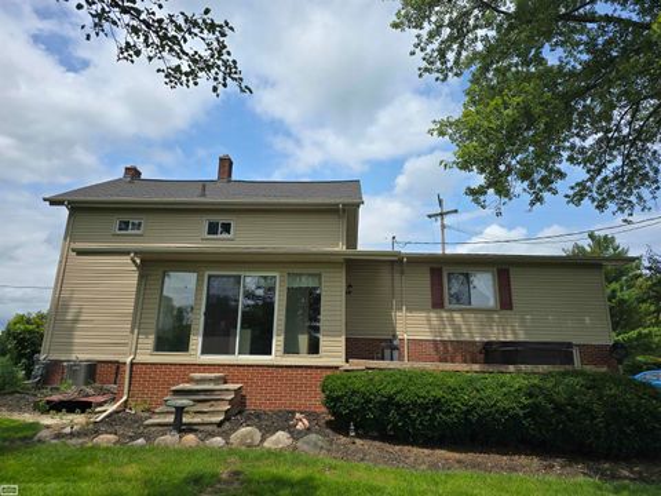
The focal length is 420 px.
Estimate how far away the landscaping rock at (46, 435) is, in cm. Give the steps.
Opposite edges: (34, 436), (55, 436)
True span ≈ 33.5 cm
Apparent span = 55 - 34 = 21 px
Depth = focal length * true span / apparent span = 420 * 33.5 / 21 = 670.0 cm
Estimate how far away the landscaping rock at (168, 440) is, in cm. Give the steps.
Opposite edges: (154, 440), (179, 440)
True span ≈ 39.2 cm
Apparent span = 179 - 154 = 25 px
Depth = focal length * true span / apparent span = 420 * 39.2 / 25 = 658.6 cm
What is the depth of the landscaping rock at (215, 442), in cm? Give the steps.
Opposite edges: (204, 443), (225, 441)
True span ≈ 33.4 cm
Apparent span = sqrt((225 - 204)^2 + (443 - 441)^2) = 21 px
Depth = focal length * true span / apparent span = 420 * 33.4 / 21 = 668.0 cm
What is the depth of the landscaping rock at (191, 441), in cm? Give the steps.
Opposite edges: (179, 440), (200, 440)
True span ≈ 32.6 cm
Apparent span = 200 - 179 = 21 px
Depth = focal length * true span / apparent span = 420 * 32.6 / 21 = 652.0 cm
